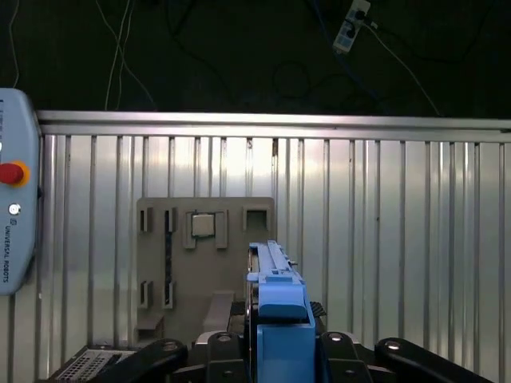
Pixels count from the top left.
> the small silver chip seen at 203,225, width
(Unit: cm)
3.3
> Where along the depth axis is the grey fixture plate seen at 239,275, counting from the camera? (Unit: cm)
47.7
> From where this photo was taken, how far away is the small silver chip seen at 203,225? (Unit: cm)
46.9
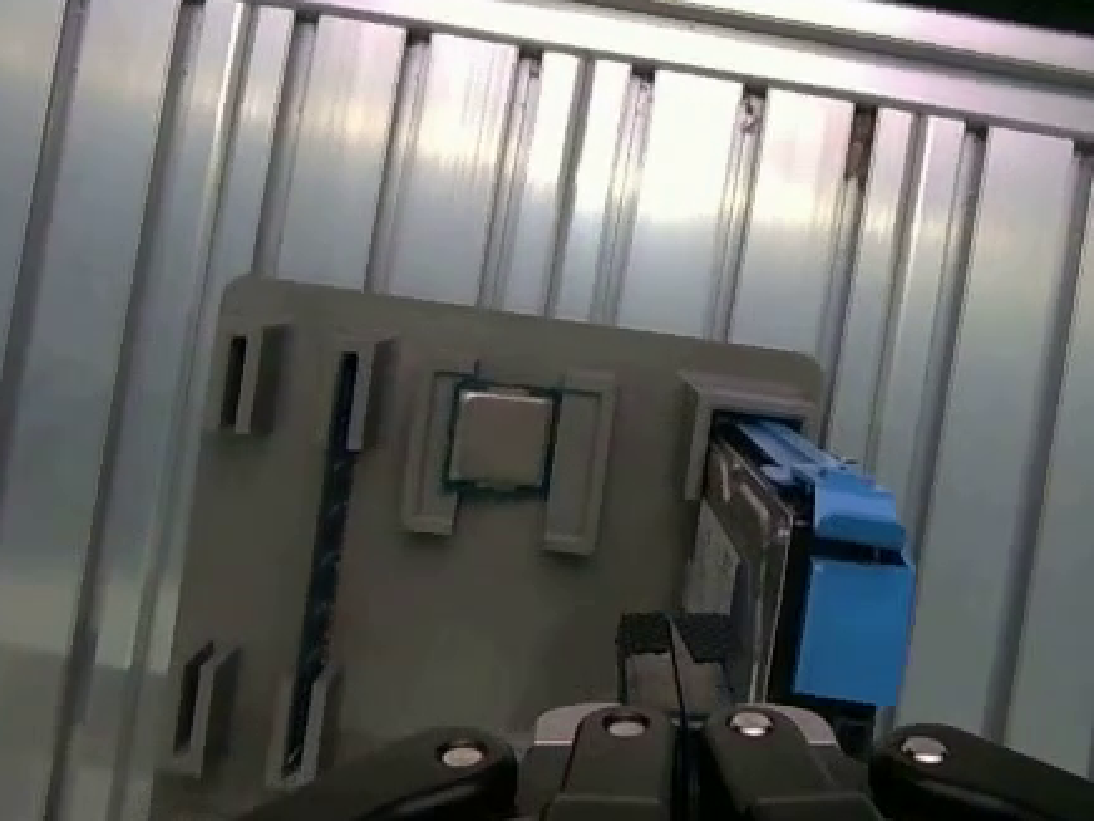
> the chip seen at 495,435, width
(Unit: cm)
3.2
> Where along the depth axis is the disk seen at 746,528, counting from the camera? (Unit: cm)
22.8
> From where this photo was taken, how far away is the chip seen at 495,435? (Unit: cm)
32.9
